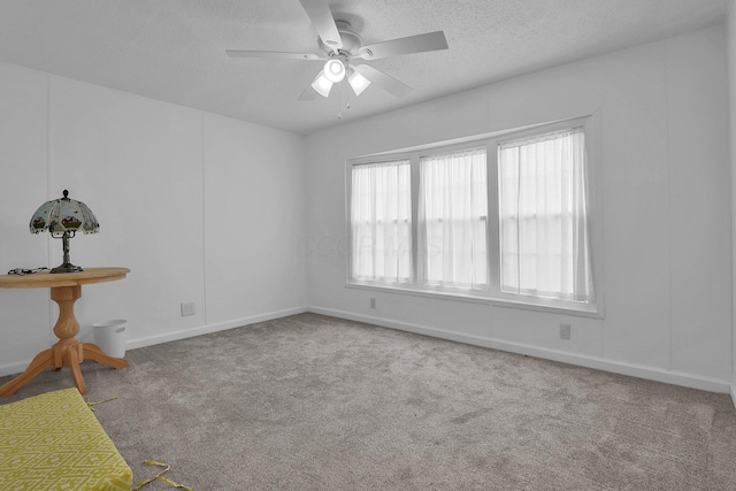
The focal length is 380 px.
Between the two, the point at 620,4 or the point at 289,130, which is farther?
the point at 289,130

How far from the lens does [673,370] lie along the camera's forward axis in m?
2.74

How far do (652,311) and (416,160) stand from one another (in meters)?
2.60

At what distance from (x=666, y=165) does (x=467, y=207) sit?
1641mm

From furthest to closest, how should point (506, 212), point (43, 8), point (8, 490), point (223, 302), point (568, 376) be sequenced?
point (223, 302) > point (506, 212) > point (568, 376) > point (43, 8) > point (8, 490)

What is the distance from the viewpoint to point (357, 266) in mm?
4898

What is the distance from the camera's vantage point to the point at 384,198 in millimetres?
4633

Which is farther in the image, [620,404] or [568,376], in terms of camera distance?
[568,376]

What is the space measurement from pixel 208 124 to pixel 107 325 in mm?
2340

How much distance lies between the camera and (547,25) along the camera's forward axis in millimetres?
2582

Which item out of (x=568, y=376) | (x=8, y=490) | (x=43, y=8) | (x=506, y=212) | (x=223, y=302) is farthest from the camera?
(x=223, y=302)

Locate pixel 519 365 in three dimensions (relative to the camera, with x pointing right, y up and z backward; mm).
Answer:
(1241, -982, -3143)

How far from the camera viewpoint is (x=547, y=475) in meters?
1.70

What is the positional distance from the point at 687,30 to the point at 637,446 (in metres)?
2.73

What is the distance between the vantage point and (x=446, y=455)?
1861mm

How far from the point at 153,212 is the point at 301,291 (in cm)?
215

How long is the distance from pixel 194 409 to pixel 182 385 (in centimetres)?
47

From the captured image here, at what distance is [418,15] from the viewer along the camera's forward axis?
2.45 m

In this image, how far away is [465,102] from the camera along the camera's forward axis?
12.4ft

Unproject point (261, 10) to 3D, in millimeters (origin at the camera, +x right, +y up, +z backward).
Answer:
(-656, 1447, -2361)

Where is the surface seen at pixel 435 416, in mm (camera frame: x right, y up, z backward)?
(399, -1016, -2270)

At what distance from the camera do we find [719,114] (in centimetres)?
257
